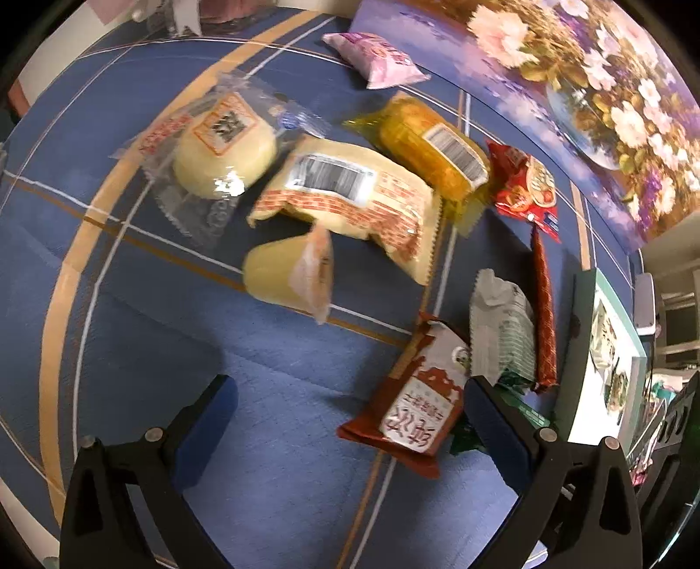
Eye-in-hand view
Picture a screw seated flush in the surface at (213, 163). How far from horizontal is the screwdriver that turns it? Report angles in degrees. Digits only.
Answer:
52
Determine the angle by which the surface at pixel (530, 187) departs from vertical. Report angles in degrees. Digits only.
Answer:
67
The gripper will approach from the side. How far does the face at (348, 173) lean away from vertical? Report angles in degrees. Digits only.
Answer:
82
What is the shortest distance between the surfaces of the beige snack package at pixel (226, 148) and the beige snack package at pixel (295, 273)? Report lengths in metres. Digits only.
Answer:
0.030
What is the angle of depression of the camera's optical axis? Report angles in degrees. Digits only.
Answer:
70
